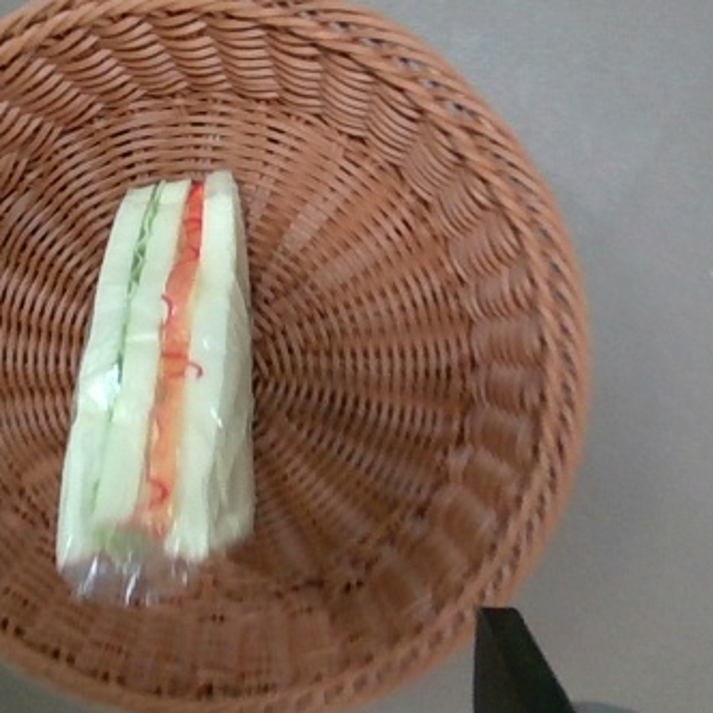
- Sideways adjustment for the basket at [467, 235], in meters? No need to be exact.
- right 0.08 m
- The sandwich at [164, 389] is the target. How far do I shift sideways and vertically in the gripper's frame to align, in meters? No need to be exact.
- left 0.03 m / up 0.02 m
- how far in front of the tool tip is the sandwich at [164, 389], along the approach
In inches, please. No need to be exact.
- 4 in
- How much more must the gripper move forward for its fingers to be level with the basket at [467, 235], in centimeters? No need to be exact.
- 17 cm
